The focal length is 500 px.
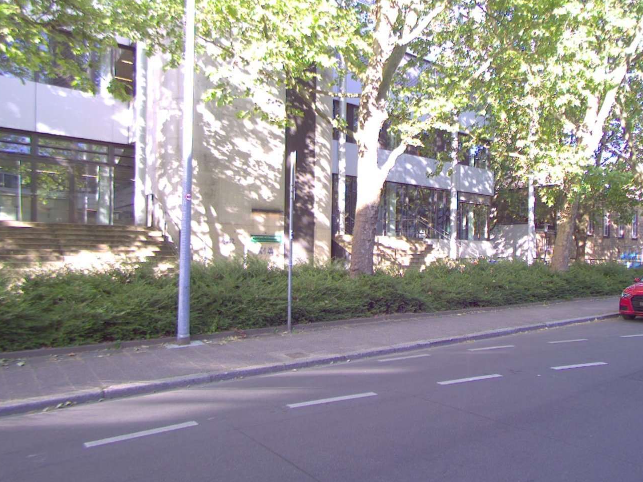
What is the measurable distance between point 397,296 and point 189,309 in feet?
16.0

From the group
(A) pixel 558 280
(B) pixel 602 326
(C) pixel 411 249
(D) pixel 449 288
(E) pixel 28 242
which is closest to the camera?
(B) pixel 602 326

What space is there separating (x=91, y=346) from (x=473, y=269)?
1085 centimetres

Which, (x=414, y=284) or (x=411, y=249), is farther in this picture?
(x=411, y=249)

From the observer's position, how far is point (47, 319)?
295 inches

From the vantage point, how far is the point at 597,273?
1667 cm

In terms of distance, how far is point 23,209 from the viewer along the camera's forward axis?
2126 cm

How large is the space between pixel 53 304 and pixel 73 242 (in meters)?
7.35

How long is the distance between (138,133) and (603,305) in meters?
15.5

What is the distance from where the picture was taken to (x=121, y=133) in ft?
66.2

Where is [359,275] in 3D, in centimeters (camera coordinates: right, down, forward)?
(88, 75, 1127)

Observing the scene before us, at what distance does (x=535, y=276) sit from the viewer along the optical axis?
15.2m

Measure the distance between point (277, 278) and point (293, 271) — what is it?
0.77 m

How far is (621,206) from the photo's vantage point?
44.5 m

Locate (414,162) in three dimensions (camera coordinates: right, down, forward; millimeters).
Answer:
(5580, -4486, 29344)

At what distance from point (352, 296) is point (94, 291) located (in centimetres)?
486

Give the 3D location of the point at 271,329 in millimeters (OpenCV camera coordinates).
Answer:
(-903, 1557, 9160)

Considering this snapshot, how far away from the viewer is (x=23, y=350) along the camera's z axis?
704 centimetres

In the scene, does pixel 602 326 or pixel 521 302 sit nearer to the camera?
pixel 602 326

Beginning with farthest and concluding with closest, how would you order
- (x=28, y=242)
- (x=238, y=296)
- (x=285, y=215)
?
(x=285, y=215) > (x=28, y=242) > (x=238, y=296)

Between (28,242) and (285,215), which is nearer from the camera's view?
(28,242)

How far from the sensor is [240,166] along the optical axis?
1766 centimetres

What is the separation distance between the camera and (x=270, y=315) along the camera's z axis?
30.4 feet
